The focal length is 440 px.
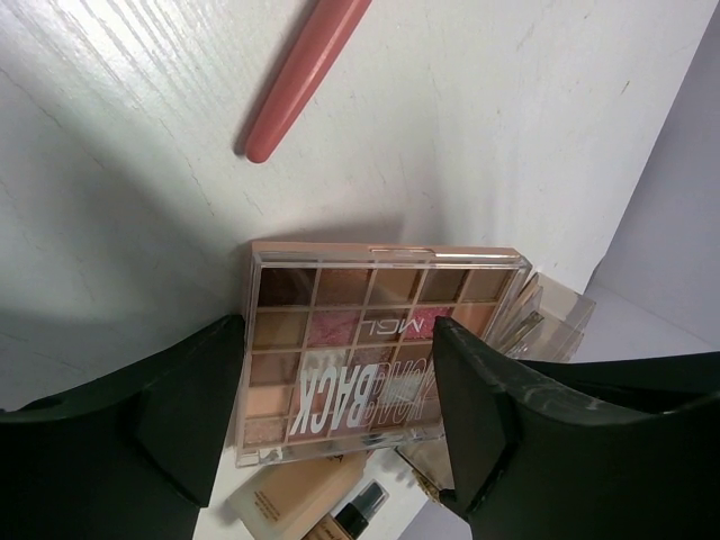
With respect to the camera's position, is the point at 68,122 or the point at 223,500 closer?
the point at 68,122

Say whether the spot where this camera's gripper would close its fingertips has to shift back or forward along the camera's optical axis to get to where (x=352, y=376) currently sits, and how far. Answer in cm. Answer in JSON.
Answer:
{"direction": "forward", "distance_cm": 2.6}

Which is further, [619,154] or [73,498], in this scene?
[619,154]

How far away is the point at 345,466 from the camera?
229 millimetres

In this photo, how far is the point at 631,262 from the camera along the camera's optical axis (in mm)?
772

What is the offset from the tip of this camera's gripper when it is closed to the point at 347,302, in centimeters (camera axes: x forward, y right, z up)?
(0.2, 0.4, 0.7)

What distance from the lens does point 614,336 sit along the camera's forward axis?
0.846 m

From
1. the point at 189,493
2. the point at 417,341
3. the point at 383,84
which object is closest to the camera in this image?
the point at 189,493

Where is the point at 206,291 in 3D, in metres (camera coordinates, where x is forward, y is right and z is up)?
(0.134, -0.044, -0.005)

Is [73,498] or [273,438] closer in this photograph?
[73,498]

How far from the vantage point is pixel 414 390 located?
19.5cm

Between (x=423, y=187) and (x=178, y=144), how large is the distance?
117mm

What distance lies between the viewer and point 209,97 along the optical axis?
10.3 centimetres

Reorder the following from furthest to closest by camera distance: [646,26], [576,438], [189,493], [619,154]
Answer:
1. [619,154]
2. [646,26]
3. [189,493]
4. [576,438]

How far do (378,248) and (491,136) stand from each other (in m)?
0.105

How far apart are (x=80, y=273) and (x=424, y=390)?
5.73 inches

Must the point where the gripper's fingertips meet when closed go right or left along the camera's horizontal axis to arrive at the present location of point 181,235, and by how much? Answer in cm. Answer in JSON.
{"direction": "left", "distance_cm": 4.0}

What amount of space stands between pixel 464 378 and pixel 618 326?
899mm

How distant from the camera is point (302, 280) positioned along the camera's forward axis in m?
0.139

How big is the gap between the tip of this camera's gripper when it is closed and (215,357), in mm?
43

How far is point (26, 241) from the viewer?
0.090 metres

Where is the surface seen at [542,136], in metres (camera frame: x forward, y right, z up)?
(0.262, 0.114, 0.082)

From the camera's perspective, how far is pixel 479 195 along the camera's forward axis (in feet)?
0.792

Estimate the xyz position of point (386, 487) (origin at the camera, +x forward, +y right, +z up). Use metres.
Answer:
(0.463, 0.037, -0.225)

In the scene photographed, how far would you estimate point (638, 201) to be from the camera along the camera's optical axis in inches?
25.74

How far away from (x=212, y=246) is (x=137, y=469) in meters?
0.064

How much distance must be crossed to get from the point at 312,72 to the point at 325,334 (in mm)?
86
